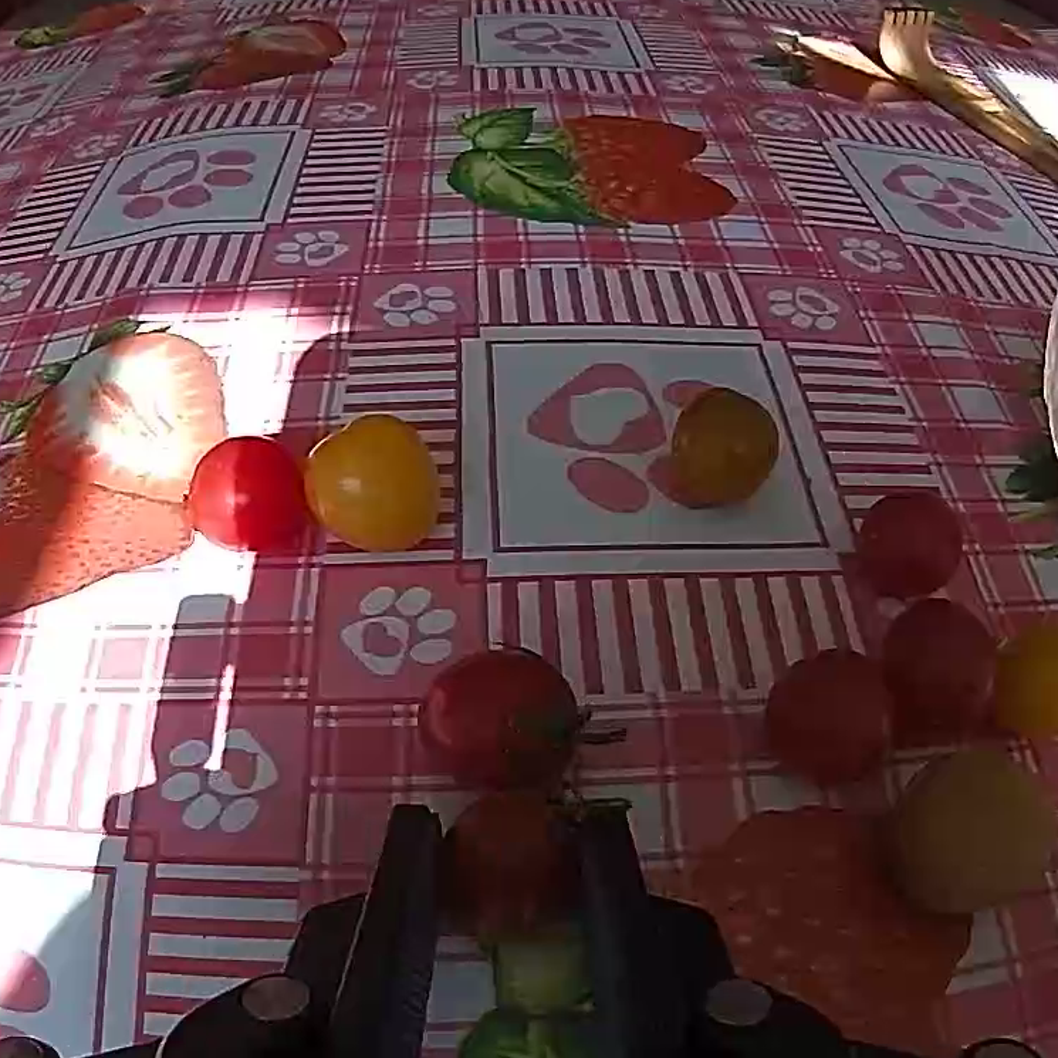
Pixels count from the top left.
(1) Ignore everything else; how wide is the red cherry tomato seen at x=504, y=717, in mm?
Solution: 23 millimetres
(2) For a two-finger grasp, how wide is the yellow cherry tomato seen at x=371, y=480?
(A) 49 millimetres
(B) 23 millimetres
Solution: B
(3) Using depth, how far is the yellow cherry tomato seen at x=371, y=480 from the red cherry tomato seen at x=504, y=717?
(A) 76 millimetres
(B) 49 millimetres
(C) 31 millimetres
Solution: B
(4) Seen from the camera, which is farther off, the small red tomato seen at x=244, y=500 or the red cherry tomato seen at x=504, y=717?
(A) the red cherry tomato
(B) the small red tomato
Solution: B
